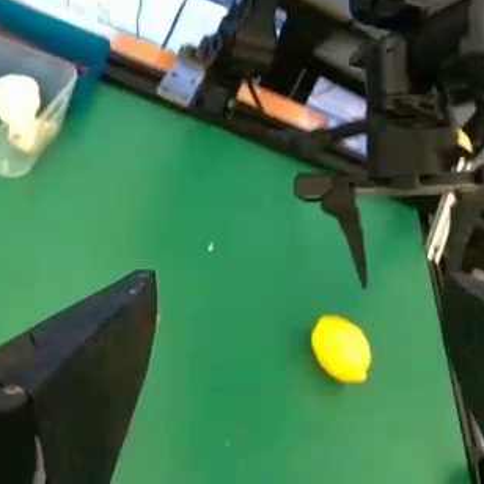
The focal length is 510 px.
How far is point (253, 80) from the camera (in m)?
0.748
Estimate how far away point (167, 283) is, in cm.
52.9
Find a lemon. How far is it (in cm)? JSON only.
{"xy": [341, 351], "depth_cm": 50.1}
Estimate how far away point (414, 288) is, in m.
0.677
